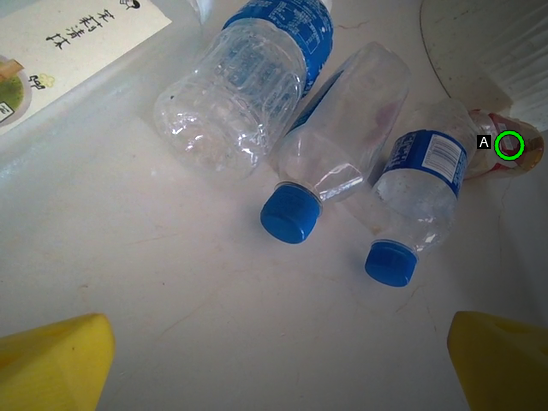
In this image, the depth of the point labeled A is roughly 28.8 centimetres.
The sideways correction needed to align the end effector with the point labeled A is 20.0 centimetres to the right.
